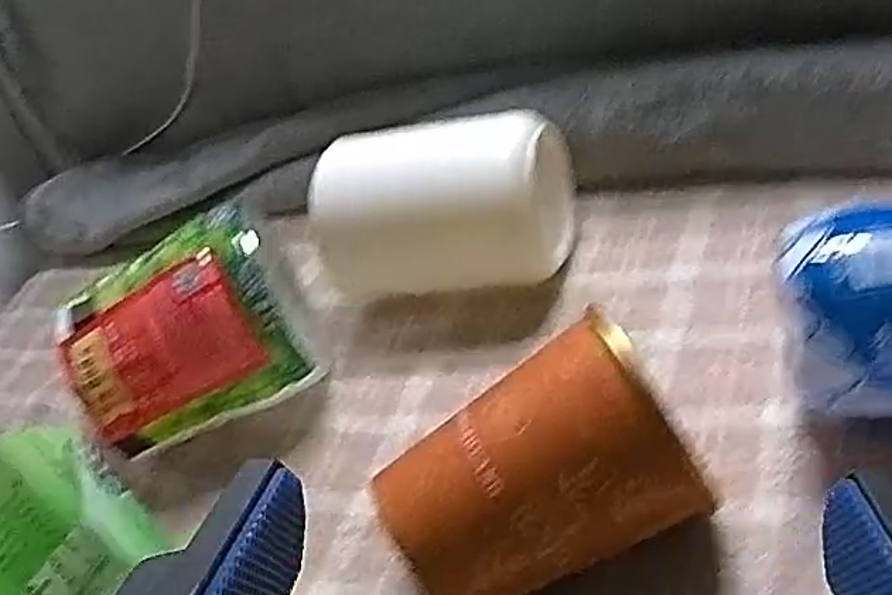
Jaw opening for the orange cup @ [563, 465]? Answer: 5.7 centimetres
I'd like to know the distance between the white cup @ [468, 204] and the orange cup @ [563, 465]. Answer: 14.2 centimetres
